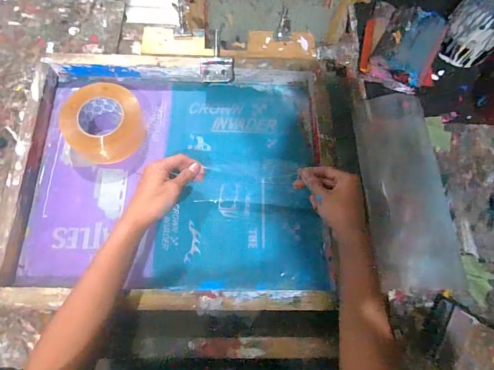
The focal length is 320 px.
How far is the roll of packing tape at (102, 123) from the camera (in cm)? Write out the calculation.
Opposite edges: (58, 124), (145, 125)
Physical size: about 15.4 cm
Apparent size = sqrt((145 - 58)^2 + (125 - 124)^2) = 87 px
Distance = focal length * physical size / apparent size = 320 * 15.4 / 87 = 56.6 cm
